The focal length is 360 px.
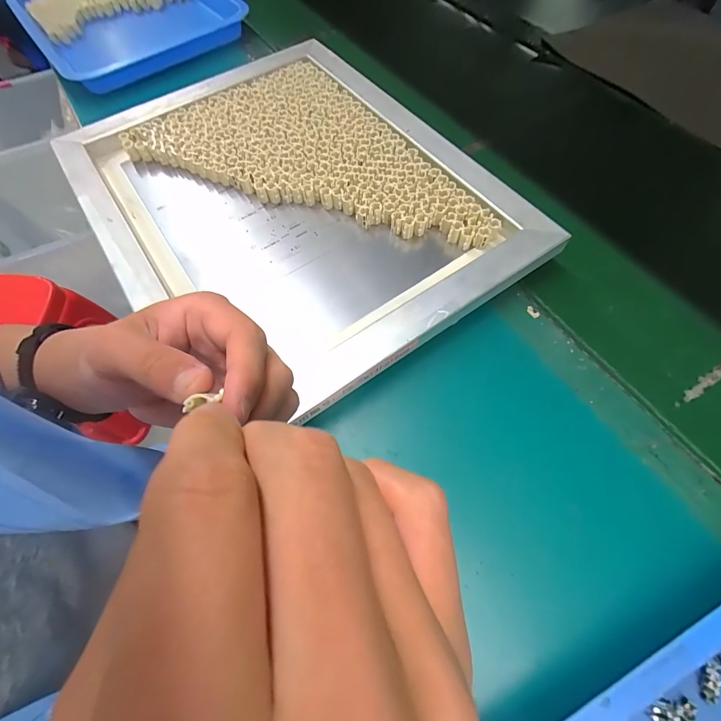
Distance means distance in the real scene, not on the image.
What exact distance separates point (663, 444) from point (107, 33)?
1.172 m

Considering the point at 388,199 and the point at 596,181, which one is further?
the point at 596,181

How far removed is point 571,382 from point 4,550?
44.3cm

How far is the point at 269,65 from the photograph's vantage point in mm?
554

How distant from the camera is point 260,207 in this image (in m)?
0.449

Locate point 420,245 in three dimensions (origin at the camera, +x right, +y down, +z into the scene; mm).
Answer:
(73, -138, 432)

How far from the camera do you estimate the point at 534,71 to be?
0.681 meters

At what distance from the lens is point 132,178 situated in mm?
491

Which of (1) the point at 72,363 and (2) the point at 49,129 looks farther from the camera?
(2) the point at 49,129

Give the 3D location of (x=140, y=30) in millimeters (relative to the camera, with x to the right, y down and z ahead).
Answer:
(-457, -687, 749)

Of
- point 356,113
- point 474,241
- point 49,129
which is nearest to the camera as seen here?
point 474,241

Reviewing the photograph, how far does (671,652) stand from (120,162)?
750mm

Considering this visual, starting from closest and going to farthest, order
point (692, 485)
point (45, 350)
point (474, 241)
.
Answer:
1. point (45, 350)
2. point (692, 485)
3. point (474, 241)

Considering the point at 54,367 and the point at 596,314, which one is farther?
the point at 596,314

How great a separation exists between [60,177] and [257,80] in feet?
3.599

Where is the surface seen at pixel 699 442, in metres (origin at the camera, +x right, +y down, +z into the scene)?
(0.316, 0.077, 0.333)

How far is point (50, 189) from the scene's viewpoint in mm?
1207

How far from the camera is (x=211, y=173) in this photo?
1.514 feet

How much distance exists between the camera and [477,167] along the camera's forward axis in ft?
1.429

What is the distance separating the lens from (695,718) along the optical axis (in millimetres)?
240

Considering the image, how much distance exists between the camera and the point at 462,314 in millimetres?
357

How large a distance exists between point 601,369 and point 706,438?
10.5 cm

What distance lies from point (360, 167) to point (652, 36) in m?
0.906
